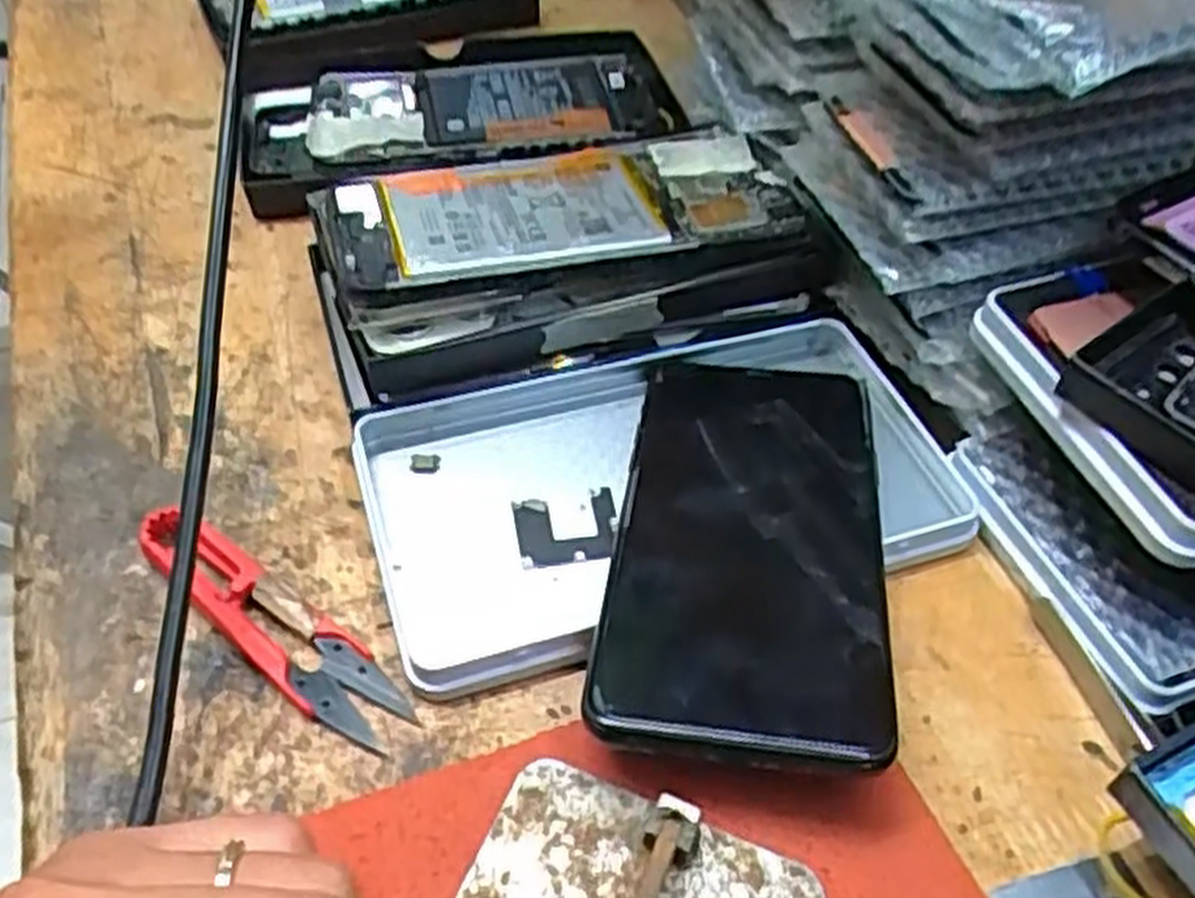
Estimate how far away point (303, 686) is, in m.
0.276
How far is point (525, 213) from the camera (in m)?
0.343
